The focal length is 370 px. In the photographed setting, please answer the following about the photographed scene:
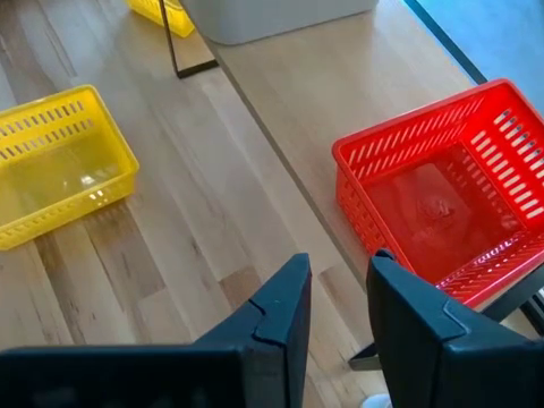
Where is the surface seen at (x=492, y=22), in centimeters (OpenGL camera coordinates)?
(118.7, 98.1, -186.4)

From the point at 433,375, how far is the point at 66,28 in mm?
575

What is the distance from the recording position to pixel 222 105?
47.0 centimetres

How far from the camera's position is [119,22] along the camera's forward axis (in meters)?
0.508

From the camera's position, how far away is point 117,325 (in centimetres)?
35.0

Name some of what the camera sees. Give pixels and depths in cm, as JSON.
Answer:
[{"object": "shelf", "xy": [311, 102], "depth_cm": 29.7}, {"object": "red basket", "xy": [464, 186], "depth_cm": 27.8}]

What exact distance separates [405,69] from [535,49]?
207.1cm

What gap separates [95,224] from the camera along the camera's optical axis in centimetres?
38.7

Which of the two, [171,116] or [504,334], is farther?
[171,116]

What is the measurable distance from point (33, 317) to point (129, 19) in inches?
15.28

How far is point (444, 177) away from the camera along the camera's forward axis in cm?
28.0

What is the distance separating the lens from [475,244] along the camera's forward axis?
0.259 metres

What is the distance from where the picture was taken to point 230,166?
434 millimetres

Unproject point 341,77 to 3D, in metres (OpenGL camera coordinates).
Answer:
(0.061, 0.109, -0.312)

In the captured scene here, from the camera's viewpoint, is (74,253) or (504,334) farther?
(74,253)

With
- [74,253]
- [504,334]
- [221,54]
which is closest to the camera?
[504,334]

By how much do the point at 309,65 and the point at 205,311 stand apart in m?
0.248

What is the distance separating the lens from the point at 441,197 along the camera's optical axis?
27.3 centimetres
